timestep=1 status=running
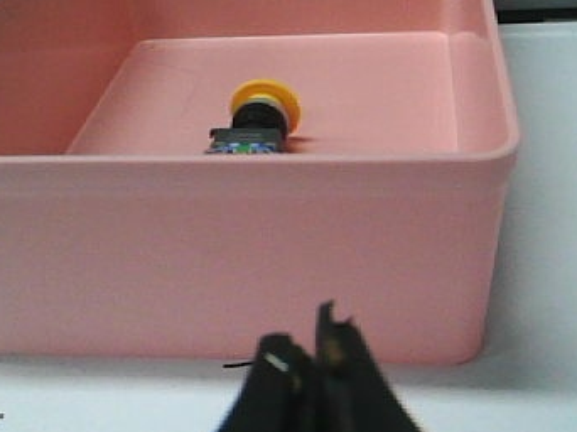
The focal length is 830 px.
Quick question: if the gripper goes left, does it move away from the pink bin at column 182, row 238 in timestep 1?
nope

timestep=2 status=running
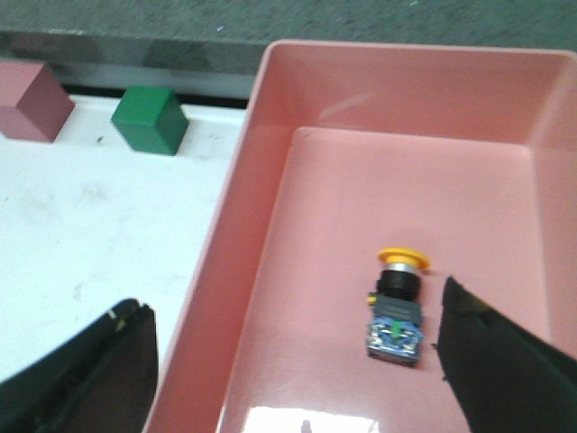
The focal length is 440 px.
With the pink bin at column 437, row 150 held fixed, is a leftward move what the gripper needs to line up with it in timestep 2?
nope

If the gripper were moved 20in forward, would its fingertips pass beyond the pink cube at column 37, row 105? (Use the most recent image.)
yep

